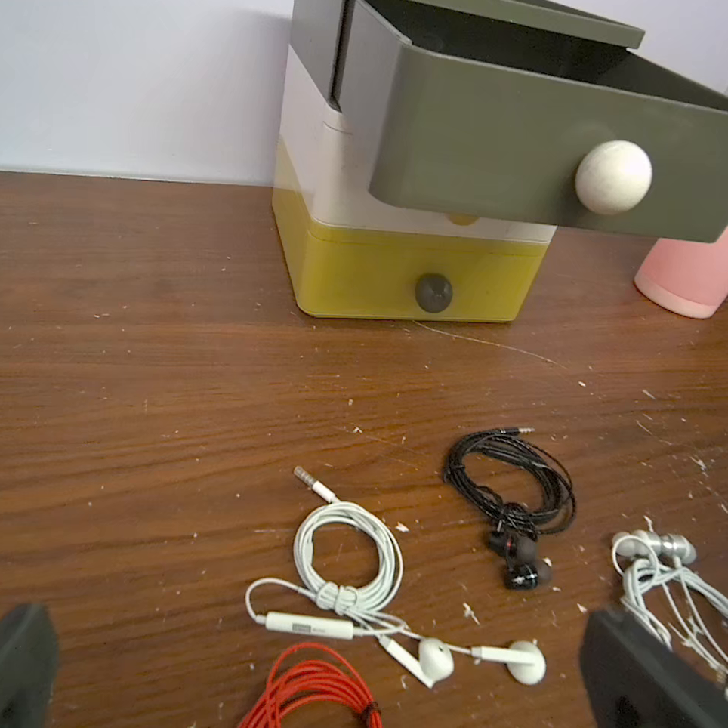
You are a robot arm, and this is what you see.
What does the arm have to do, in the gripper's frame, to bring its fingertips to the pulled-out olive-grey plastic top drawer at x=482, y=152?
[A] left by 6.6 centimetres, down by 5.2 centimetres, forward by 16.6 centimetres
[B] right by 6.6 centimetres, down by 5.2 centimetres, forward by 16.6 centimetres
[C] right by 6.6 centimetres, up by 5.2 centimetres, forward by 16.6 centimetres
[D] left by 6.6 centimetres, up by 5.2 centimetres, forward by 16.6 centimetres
[C] right by 6.6 centimetres, up by 5.2 centimetres, forward by 16.6 centimetres
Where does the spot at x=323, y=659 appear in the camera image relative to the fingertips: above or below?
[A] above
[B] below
[B] below
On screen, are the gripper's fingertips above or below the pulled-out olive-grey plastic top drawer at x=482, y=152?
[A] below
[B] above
[A] below
